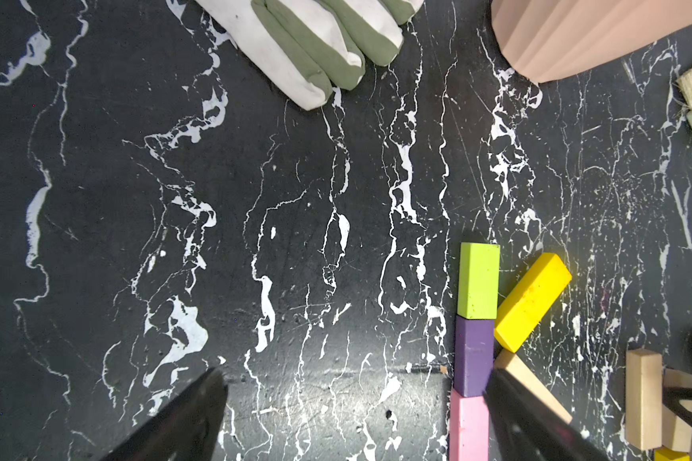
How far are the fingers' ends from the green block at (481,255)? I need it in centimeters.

17.2

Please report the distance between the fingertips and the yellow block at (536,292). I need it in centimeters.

21.7

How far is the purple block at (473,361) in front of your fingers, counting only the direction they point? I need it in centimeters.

9.3

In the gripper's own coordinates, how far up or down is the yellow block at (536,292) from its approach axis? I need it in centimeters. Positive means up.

-6.6

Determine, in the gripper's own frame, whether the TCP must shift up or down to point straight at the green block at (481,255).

down

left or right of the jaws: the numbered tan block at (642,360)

right

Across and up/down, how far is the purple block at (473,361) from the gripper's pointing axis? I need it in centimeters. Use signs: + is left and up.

-9.5, -10.4

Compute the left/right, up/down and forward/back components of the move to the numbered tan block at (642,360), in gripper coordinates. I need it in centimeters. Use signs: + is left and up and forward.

-28.9, -14.3, 12.6

